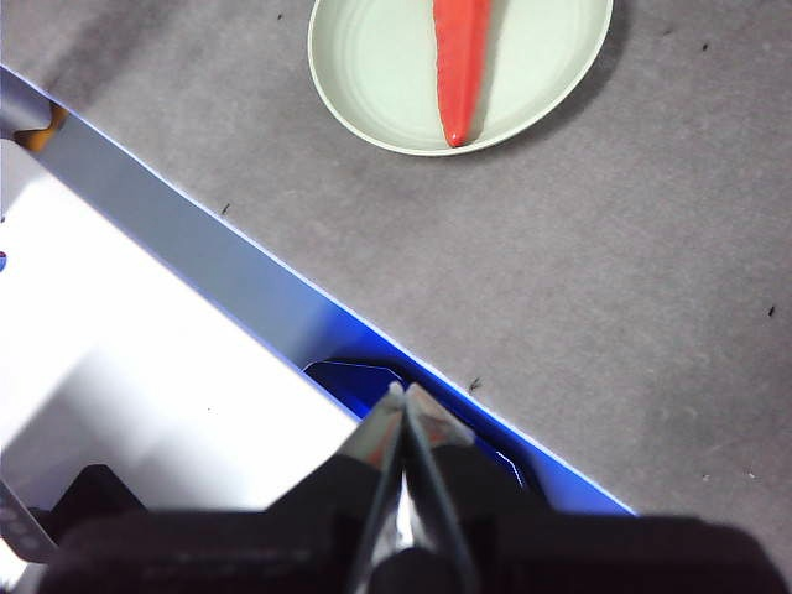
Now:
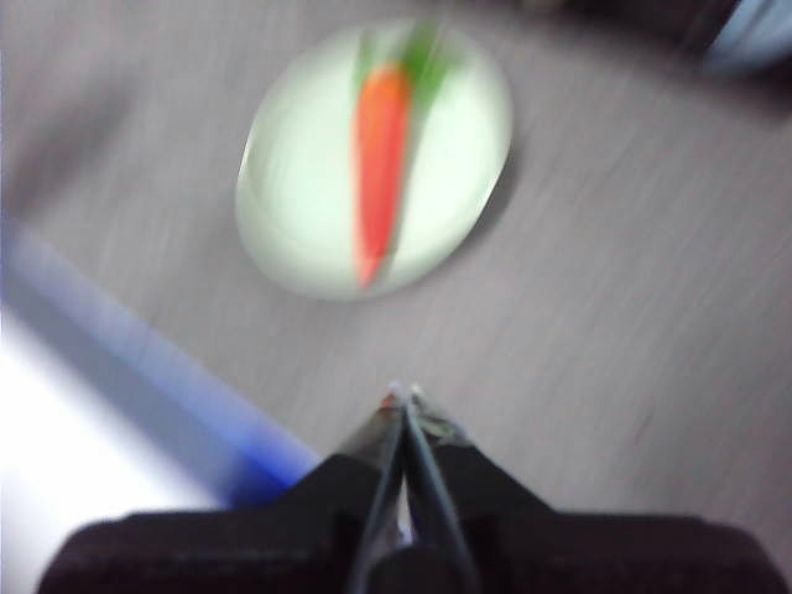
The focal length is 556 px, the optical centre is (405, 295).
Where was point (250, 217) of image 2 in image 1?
[326, 78]
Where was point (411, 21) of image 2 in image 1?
out of view
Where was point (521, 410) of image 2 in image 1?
[626, 296]
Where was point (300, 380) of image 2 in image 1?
[383, 258]
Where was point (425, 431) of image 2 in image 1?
on the gripper
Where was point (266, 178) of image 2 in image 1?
[342, 33]
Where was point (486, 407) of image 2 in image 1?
[587, 292]
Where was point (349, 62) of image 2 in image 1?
out of view
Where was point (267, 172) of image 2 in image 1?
[343, 25]
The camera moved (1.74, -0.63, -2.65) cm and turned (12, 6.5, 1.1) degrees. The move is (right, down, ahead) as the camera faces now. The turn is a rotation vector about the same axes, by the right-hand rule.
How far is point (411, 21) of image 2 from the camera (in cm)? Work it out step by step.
In image 1: out of view, so can't triangulate
Depth by eye ≈ 50.4 cm
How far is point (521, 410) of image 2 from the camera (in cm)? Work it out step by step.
In image 1: (626, 296)
Lens distortion: small
With the camera's turn undone = (626, 296) rotated by (-12, -6.5, -1.1) degrees = (561, 408)
Parallax in x = 561 - 521 = 40 px
Pixels from centre = 561 - 405 = 156 px
Depth = (focal length * move right - pixels from centre * move ahead) / parallax = (556 * 1.74 - 156 * (-2.65)) / 40 = (967.44 - (-413.4)) / 40 = 1380.84 / 40 = 34.5 cm
